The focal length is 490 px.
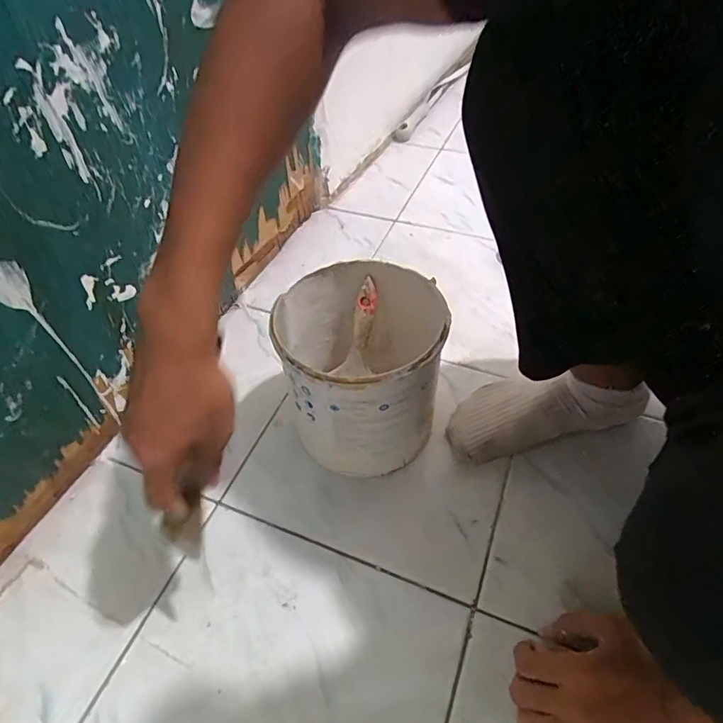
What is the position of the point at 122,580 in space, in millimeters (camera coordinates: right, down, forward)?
(-244, 224, 502)

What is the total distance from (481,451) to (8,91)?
0.56 metres

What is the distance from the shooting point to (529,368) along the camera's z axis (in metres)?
0.51

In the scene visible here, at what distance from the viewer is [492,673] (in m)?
0.45

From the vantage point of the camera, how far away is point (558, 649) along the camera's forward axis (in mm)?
427

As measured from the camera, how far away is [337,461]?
559mm

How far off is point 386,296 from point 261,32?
306 mm

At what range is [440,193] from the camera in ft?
3.23

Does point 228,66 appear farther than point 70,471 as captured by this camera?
No

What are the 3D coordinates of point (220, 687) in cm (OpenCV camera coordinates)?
(-12.8, 29.6, 44.4)

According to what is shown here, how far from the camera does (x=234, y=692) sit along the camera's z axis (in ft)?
1.45

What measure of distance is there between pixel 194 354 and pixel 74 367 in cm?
30.8

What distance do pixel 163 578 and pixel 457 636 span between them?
0.30 m

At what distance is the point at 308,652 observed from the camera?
464 mm

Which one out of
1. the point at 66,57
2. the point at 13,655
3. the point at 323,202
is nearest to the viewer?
the point at 66,57

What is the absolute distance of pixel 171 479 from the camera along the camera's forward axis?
1.150 ft

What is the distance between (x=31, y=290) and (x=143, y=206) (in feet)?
0.50

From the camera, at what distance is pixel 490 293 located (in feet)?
2.51

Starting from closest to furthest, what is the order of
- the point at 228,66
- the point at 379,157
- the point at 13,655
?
the point at 228,66
the point at 13,655
the point at 379,157

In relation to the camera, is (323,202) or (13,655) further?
(323,202)

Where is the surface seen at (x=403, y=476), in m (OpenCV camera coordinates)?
(0.050, 0.136, 0.580)

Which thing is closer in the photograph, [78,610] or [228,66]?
[228,66]

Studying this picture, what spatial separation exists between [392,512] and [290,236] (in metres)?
0.53
